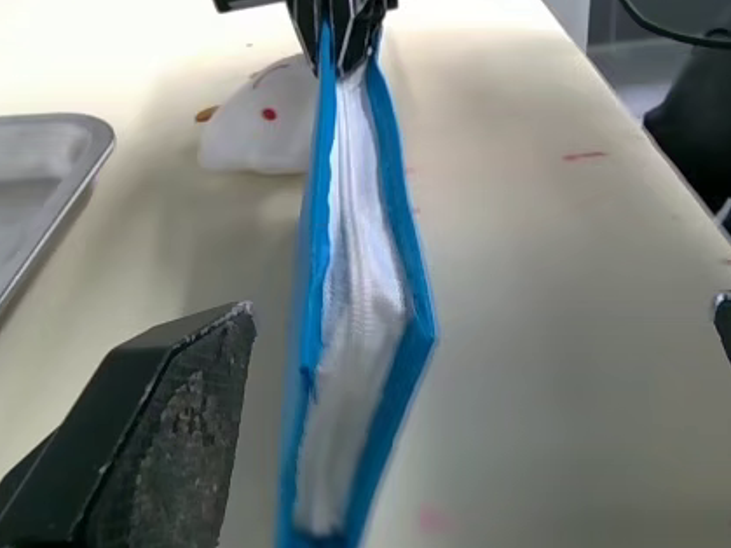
Any idea how far the white plush toy at pixel (262, 133) is from pixel (445, 67), in metres? 0.158 metres
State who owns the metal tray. I can't tell from the photo who owns the tray.
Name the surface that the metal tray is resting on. A pale tabletop
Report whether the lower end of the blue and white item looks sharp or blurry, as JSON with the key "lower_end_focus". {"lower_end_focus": "blurry"}
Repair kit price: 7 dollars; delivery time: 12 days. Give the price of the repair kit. The repair kit costs 7 dollars.
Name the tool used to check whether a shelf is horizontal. A spirit level
